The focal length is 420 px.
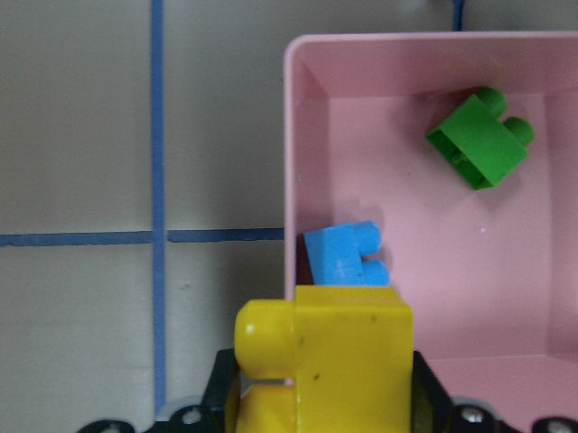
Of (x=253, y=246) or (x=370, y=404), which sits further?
(x=253, y=246)

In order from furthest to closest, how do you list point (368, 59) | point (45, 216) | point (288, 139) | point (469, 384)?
1. point (45, 216)
2. point (469, 384)
3. point (368, 59)
4. point (288, 139)

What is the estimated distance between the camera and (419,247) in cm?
34.8

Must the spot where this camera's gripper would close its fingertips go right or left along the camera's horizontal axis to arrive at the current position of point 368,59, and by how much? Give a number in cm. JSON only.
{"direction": "right", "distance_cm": 3.8}

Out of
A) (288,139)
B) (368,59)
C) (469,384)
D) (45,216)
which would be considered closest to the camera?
(288,139)

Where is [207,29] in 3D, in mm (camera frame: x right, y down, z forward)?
(-69, -156, 345)

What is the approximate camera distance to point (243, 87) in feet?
1.135

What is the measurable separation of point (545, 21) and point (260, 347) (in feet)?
1.236

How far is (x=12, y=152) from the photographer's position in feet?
1.121

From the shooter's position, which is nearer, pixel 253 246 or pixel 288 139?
pixel 288 139

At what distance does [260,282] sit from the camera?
0.348 metres

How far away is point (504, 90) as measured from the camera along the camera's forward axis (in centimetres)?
34.3

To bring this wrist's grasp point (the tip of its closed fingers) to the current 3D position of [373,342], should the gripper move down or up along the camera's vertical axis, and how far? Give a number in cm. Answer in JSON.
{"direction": "up", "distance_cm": 1.9}

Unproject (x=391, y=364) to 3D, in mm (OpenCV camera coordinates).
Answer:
(31, 46, 131)

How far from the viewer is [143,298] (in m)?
0.347

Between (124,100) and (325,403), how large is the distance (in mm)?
302

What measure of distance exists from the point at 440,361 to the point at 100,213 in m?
0.307

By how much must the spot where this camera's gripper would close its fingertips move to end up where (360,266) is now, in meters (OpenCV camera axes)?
(0.040, -0.021, 0.153)

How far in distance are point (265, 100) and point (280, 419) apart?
266 millimetres

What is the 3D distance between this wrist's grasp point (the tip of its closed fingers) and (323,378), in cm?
3.0

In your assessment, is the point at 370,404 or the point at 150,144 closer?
the point at 370,404

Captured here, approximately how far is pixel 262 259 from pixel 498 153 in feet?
0.660

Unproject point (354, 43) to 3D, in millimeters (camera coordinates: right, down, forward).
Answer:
(38, -104, 250)

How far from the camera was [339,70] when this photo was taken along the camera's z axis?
289 millimetres

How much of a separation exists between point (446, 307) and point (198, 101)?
267 mm

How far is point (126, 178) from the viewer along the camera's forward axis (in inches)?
13.58

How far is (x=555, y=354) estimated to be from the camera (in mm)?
353
